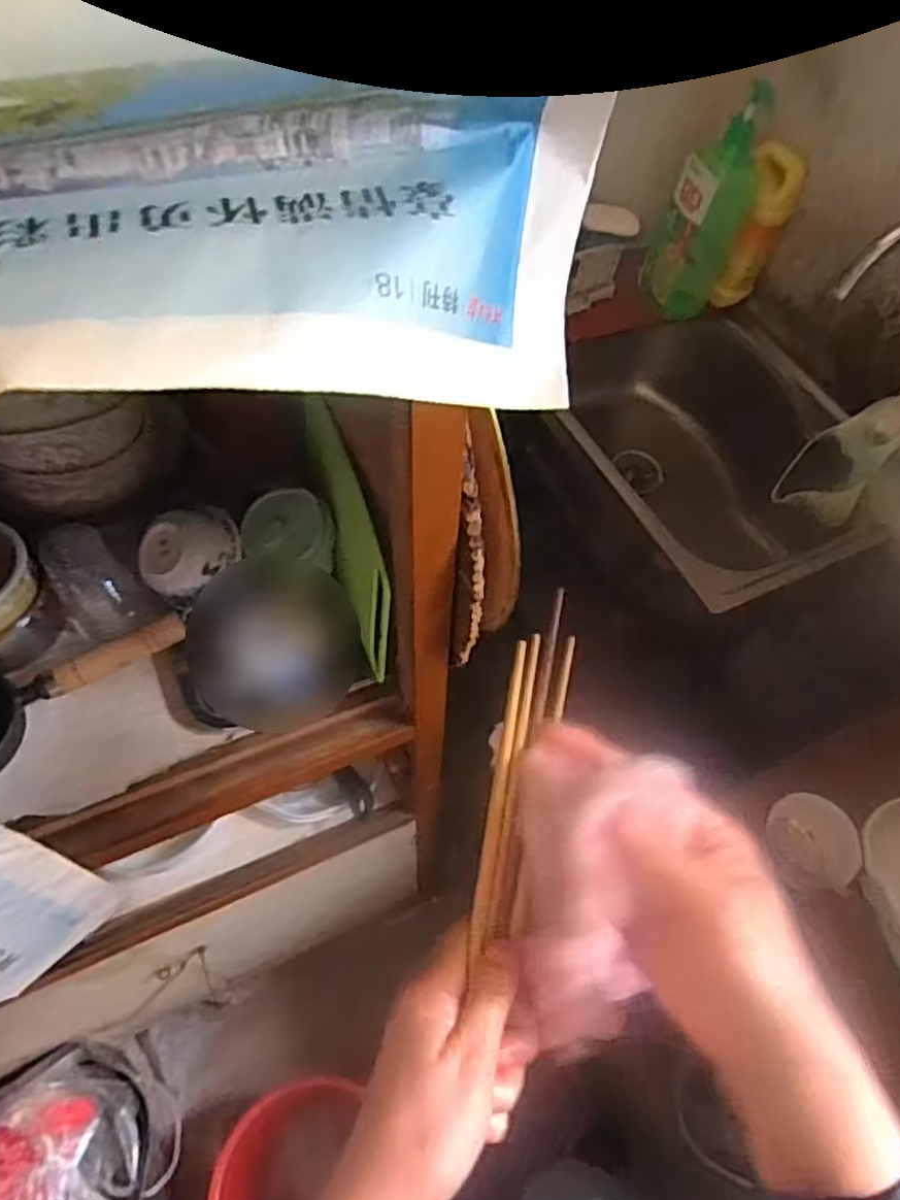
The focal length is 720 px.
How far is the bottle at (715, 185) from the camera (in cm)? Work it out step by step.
Edges: (764, 80), (662, 312)
True size ≈ 34.6 cm
Size in the image = √((764 - 662)² + (312 - 80)²) = 253 px
Depth = focal length · true size / size in the image = 720 · 34.6 / 253 = 98.5 cm
